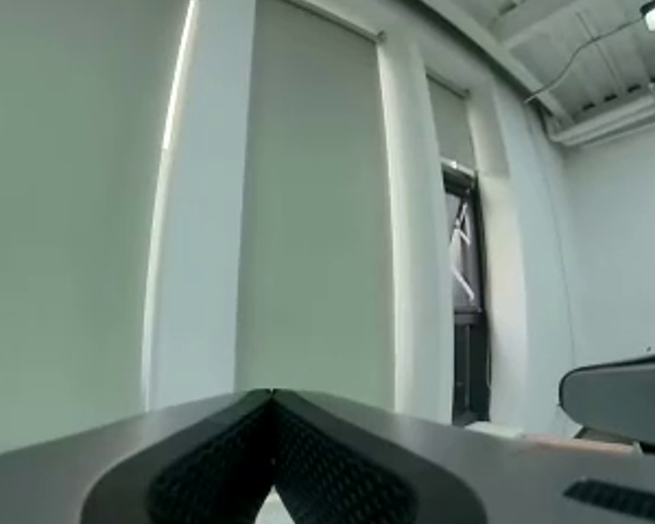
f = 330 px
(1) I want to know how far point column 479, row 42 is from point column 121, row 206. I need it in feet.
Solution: The real-world distance between point column 479, row 42 and point column 121, row 206 is approximately 7.1 feet.
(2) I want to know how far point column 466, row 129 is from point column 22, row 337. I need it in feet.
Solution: The real-world distance between point column 466, row 129 and point column 22, row 337 is approximately 8.1 feet.
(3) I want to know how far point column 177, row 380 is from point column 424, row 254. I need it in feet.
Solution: The real-world distance between point column 177, row 380 and point column 424, row 254 is approximately 3.4 feet.
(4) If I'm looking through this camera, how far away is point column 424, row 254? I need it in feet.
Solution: The range from the camera to point column 424, row 254 is 4.5 feet.
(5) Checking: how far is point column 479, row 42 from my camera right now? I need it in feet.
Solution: Point column 479, row 42 has a depth from the camera of 5.7 feet.
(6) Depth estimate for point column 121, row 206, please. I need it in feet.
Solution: Point column 121, row 206 lies at roughly 2.8 feet from the camera.
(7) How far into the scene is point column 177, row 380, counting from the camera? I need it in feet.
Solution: Point column 177, row 380 is at a depth of 2.5 feet.
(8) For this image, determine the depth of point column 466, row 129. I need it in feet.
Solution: The z-distance from the camera to point column 466, row 129 is 6.7 feet.
